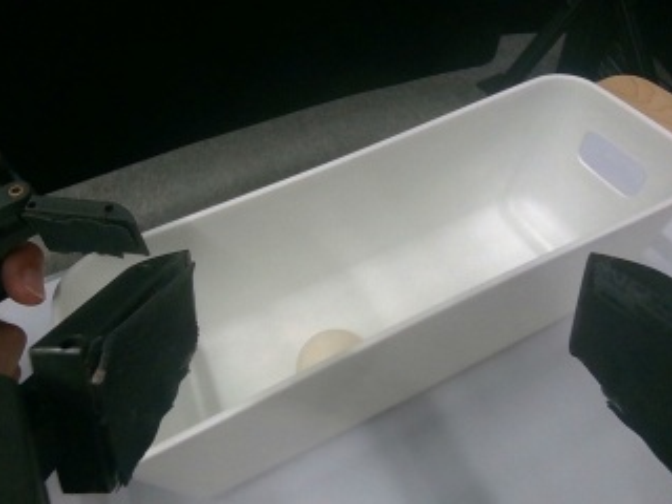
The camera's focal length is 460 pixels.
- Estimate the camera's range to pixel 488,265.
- 28.8cm
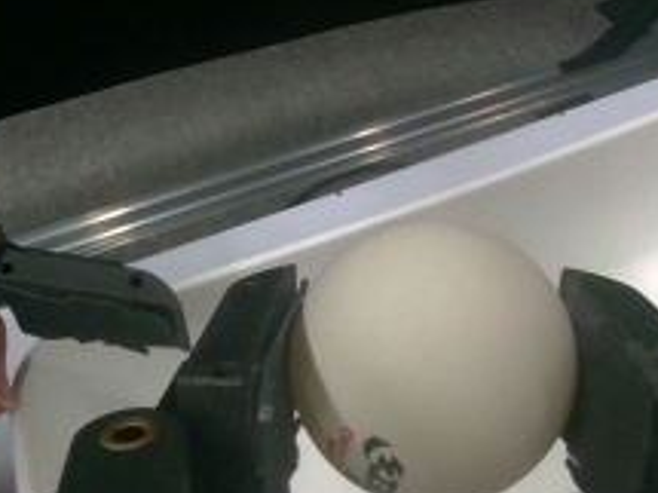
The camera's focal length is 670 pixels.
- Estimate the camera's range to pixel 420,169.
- 33.7cm
